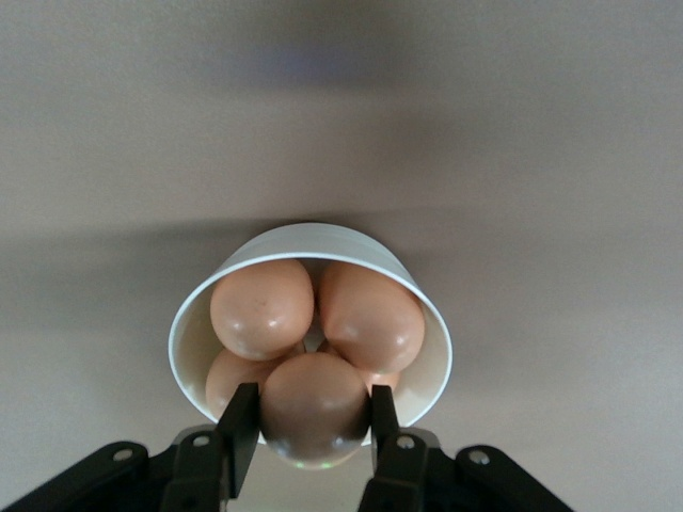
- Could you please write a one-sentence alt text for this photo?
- A black two-fingered gripper reaches for one of several brown eggs in a white round container on a plain pale surface.
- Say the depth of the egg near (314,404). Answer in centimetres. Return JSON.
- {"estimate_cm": 13.7}
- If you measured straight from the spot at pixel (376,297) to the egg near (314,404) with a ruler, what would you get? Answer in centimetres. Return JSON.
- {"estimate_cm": 4.8}
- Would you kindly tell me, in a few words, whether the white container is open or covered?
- Open, with no cover on
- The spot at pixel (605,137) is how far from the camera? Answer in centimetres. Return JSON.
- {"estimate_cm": 17.5}
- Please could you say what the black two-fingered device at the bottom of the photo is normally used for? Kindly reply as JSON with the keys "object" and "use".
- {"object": "black two-fingered gripper", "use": "grasping and holding objects so they can be picked up and moved"}
